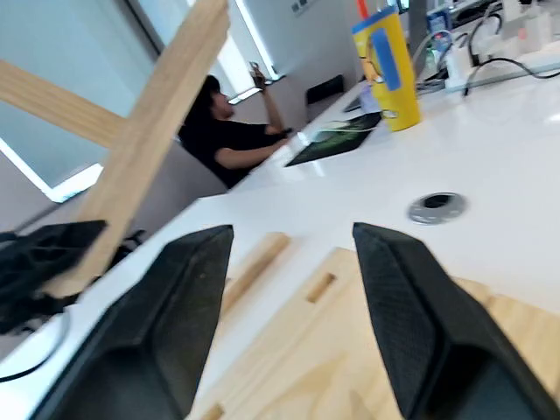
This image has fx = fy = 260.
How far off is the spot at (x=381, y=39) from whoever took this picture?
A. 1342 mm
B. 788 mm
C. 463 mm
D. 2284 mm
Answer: C.
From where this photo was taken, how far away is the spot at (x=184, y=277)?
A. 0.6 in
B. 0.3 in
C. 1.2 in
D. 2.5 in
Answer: D.
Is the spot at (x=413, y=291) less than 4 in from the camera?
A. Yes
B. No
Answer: A.
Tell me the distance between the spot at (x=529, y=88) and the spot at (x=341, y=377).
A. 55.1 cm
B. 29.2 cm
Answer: A.
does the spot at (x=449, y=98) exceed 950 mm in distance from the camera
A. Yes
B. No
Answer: B.
